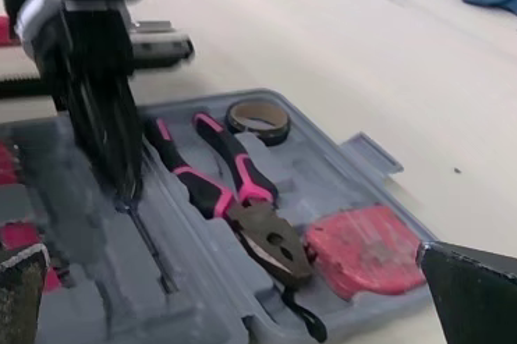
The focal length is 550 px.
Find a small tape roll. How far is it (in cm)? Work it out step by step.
Pixel: (261, 113)
Opposite edges: (229, 108), (289, 131)
Size in the image = sqrt((289 - 229)**2 + (131 - 108)**2) = 64 px
True size ~ 4.3 cm
Depth = focal length * true size / size in the image = 550 * 4.3 / 64 = 37.0 cm
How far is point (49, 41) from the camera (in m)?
0.282
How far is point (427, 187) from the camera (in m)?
0.365
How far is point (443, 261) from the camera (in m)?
0.095
